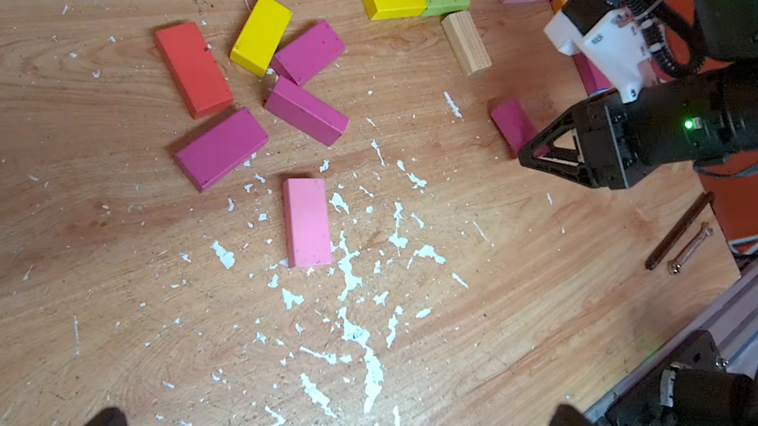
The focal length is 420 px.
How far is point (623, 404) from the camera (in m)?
0.40
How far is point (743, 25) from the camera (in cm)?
24.0
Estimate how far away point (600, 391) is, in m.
0.40
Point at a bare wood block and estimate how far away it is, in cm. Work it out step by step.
Pixel: (467, 43)
Edges: (452, 13), (479, 71)
Apparent size = √((479 - 452)² + (71 - 13)²) = 64 px
Physical size ≈ 6.0 cm
Depth = focal length × physical size / apparent size = 420 × 6.0 / 64 = 39.4 cm
